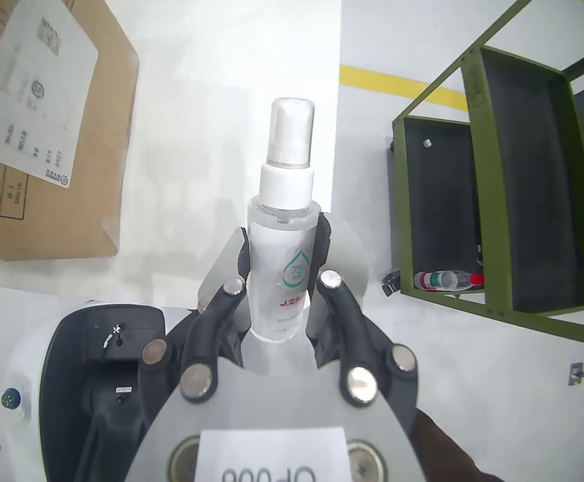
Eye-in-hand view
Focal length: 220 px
> Which of the spot at pixel (x=370, y=331) and the olive-green shelf cart at (x=501, y=181) is at the front, depth-wise?
spot at pixel (x=370, y=331)
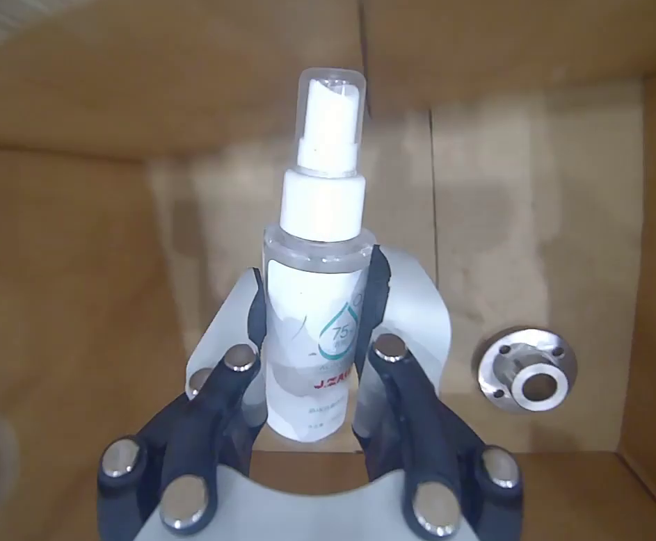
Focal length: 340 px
> Which of the spot at pixel (x=511, y=265) and the small spray bottle at (x=321, y=198) is at the front, depth-wise?
small spray bottle at (x=321, y=198)
